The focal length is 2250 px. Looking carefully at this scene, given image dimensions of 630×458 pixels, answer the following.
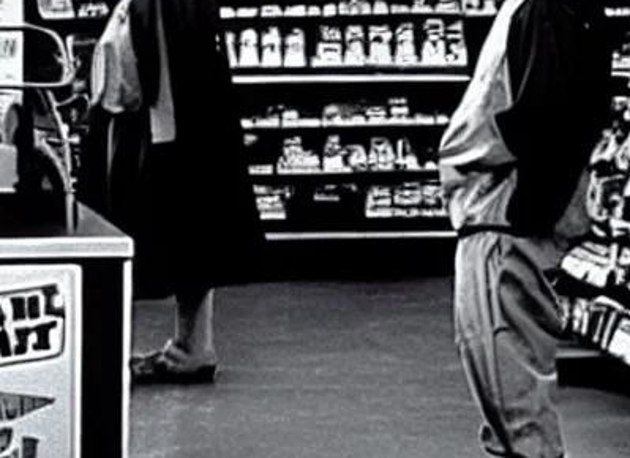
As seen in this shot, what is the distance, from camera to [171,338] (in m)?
10.1

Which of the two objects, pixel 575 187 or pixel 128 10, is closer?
pixel 575 187

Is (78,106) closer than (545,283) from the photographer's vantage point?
No

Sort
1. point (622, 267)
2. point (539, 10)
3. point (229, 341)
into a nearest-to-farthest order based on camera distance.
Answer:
point (539, 10) → point (622, 267) → point (229, 341)

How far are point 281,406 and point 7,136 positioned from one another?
323 centimetres

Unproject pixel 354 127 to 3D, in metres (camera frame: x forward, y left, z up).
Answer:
(13.31, -0.23, 0.60)

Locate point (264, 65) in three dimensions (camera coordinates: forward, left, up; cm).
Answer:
(1311, 29, 95)

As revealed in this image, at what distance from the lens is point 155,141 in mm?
8884

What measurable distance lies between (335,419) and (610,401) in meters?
1.16

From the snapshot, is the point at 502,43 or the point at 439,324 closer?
the point at 502,43

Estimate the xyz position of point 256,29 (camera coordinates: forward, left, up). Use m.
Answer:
(13.19, 0.34, 1.17)

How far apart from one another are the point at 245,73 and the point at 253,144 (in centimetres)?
43

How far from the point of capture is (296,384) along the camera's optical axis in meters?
9.06

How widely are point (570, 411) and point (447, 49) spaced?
16.8 feet

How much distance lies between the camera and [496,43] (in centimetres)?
546

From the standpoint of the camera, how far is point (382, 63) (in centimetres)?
1325

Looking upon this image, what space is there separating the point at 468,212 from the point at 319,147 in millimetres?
7928

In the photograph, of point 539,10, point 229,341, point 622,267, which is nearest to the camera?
point 539,10

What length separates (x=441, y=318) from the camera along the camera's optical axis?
36.8 feet

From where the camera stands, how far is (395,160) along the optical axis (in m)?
13.3

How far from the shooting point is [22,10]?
6.24 metres

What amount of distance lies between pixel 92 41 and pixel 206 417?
469cm

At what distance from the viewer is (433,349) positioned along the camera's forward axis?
33.2 feet
